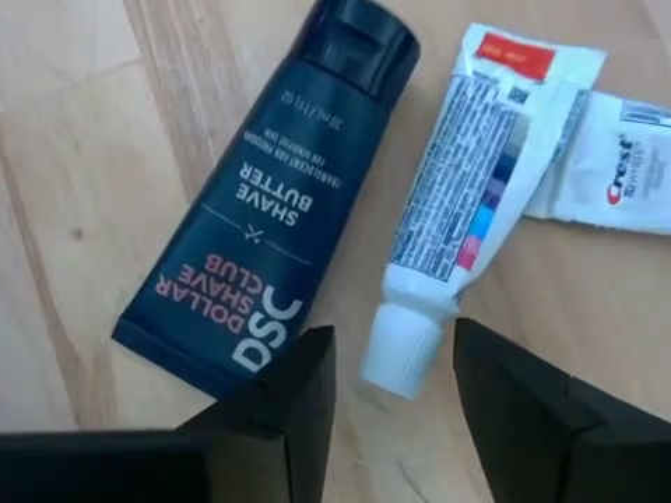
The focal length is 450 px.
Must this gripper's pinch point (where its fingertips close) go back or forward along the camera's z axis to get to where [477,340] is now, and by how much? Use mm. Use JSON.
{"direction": "back", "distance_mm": 18}

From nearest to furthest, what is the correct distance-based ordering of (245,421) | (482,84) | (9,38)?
(245,421), (482,84), (9,38)

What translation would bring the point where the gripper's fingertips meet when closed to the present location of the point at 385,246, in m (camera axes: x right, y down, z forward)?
(0.000, -0.022, 0.012)

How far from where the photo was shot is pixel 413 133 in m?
0.12

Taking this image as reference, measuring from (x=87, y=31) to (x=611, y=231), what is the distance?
0.513 ft

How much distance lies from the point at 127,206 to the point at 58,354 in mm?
44

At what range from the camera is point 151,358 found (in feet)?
0.39

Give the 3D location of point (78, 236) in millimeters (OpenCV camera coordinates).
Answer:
(-70, -4, 126)

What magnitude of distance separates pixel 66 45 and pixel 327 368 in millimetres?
120

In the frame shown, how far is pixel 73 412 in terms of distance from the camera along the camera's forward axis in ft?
0.40

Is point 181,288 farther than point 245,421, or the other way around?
point 181,288

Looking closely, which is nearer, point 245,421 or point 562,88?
point 245,421

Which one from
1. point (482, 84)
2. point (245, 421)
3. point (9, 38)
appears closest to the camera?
point (245, 421)

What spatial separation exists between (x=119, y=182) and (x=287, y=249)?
0.06 metres

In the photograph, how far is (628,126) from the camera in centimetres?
10.9

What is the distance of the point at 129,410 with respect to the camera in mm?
121

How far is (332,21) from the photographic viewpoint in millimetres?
99

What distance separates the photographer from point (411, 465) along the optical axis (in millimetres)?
115

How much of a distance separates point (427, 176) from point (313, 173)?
0.085 feet

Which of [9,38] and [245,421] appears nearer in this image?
[245,421]

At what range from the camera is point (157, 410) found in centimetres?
12.0

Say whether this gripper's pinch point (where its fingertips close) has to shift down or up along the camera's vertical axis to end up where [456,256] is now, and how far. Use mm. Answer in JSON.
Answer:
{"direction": "up", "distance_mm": 19}

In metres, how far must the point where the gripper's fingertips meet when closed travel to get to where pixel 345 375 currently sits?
0.02

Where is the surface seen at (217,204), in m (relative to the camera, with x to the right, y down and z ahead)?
(-0.028, -0.011, 0.108)

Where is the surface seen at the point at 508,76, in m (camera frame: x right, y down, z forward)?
(0.041, -0.042, 0.107)

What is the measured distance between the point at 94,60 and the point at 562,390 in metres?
0.14

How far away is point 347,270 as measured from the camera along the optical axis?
12.1 centimetres
